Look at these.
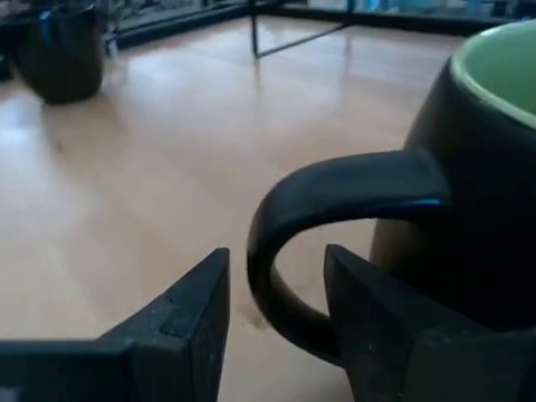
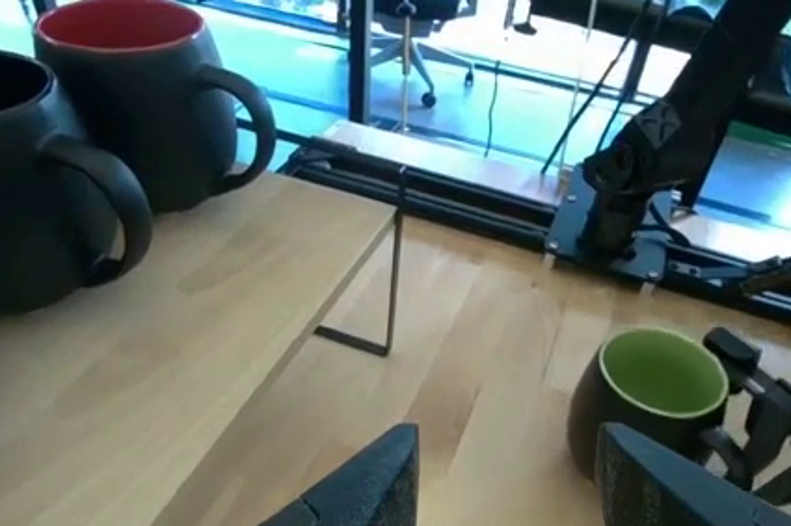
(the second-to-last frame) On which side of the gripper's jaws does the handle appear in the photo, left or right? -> right
